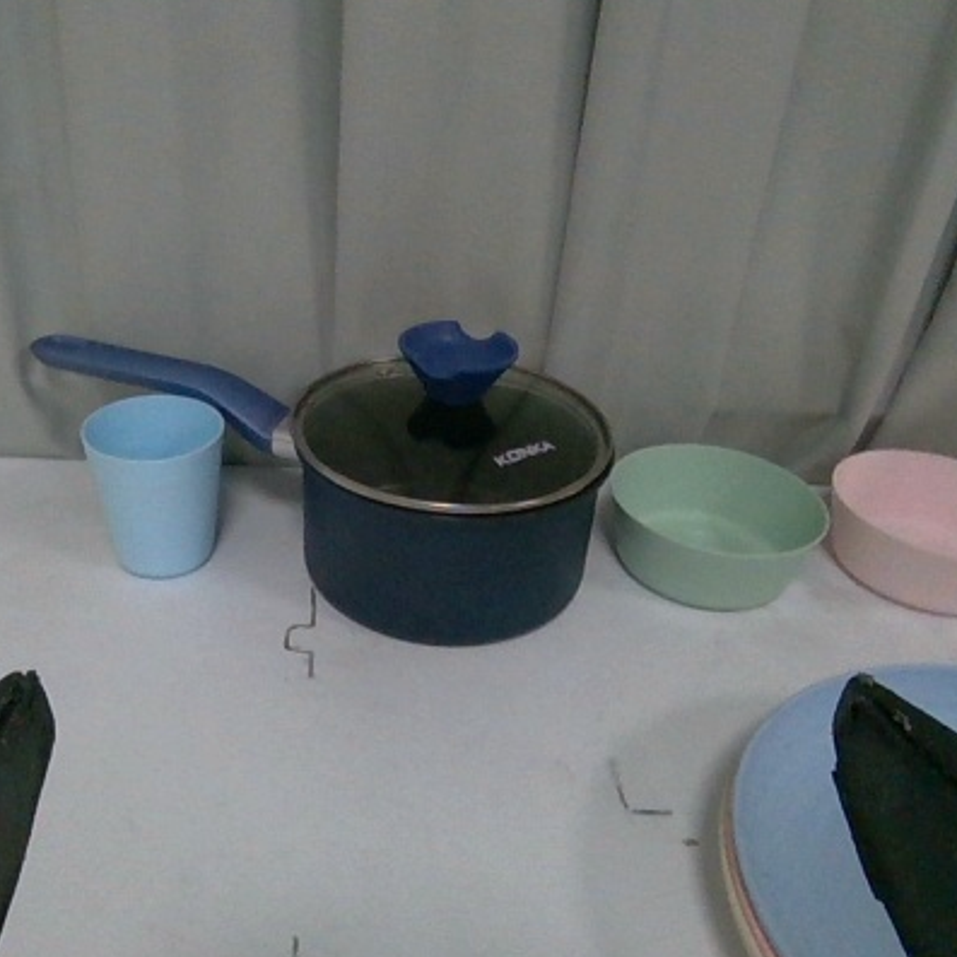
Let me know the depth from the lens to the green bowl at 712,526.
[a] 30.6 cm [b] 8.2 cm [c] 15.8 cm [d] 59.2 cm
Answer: [d]
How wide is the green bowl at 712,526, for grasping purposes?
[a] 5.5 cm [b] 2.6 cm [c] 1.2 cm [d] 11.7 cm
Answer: [d]
